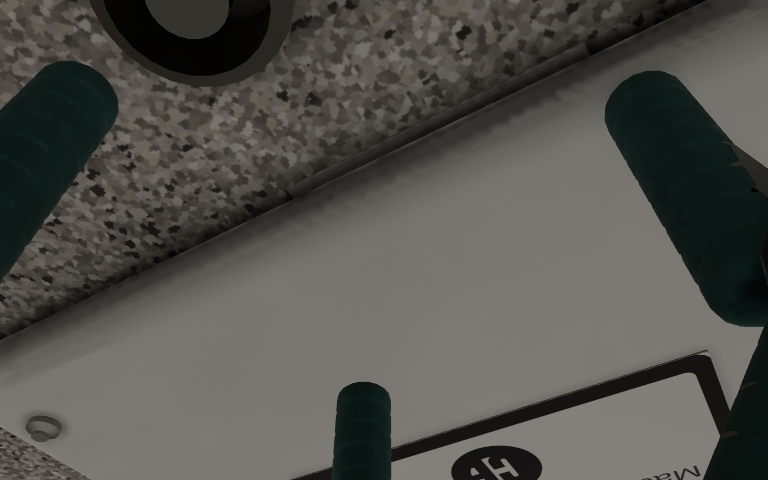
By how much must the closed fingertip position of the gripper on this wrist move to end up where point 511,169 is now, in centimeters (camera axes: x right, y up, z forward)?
(5.9, 2.7, 14.3)

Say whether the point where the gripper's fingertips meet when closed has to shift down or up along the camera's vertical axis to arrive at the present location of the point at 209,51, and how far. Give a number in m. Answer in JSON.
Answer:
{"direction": "up", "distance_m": 0.070}

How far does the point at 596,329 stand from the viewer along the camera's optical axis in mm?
339

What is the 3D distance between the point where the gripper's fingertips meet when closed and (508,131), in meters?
0.157

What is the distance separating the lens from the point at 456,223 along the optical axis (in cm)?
29.1

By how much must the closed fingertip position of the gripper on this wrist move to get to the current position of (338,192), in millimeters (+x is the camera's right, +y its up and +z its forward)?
(-17, 20, 172)

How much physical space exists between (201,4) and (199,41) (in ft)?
0.128

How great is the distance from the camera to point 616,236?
297 mm

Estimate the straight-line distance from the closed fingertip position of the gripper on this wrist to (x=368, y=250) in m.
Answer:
0.172

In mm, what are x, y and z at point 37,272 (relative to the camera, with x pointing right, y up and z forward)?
(-201, -19, 371)

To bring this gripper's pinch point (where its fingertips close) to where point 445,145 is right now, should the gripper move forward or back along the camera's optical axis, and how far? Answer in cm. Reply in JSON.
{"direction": "forward", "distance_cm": 15.3}

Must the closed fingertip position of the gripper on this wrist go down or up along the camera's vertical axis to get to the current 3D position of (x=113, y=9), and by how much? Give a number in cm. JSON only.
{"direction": "up", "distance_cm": 7.7}

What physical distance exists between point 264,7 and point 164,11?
5.9cm

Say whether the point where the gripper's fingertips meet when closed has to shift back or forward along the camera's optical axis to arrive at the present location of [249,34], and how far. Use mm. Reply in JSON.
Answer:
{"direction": "forward", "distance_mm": 121}

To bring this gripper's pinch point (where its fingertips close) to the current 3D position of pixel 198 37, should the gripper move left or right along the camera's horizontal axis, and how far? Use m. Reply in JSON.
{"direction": "left", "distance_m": 0.060}

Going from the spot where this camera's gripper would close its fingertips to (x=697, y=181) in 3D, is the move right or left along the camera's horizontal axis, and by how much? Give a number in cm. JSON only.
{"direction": "right", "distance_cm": 4.6}

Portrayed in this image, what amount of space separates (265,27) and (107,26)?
55 millimetres

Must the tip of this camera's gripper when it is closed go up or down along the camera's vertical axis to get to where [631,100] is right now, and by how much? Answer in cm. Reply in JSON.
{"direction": "up", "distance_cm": 2.0}

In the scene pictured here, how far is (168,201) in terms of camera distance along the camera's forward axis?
33.8 cm

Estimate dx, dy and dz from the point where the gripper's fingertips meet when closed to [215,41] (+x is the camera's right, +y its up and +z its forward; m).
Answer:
(-0.063, 0.076, 0.124)
